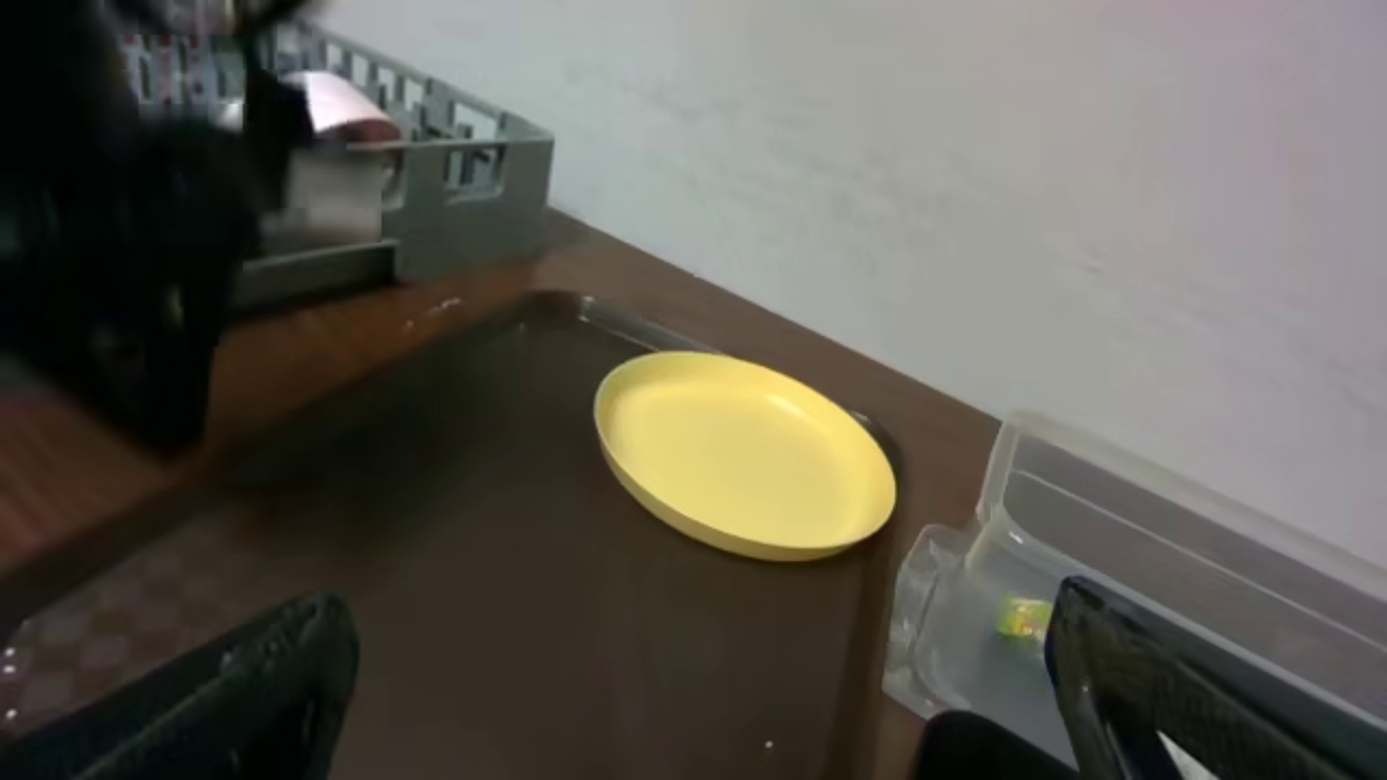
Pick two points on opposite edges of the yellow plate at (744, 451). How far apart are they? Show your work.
Physical size: about 18.6 cm
Edge pixels: (594, 399), (890, 517)
Size in pixels = sqrt((890 - 594)^2 + (517 - 399)^2) = 319 px
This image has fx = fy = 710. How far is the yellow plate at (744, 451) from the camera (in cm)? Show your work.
Depth = focal length * physical size / size in pixels = 710 * 18.6 / 319 = 41.4 cm
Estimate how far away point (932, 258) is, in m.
0.566
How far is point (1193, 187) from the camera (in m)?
0.470
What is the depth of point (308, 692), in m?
0.086
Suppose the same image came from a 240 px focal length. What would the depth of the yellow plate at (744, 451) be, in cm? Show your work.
Depth = focal length * physical size / size in pixels = 240 * 18.6 / 319 = 14.0 cm
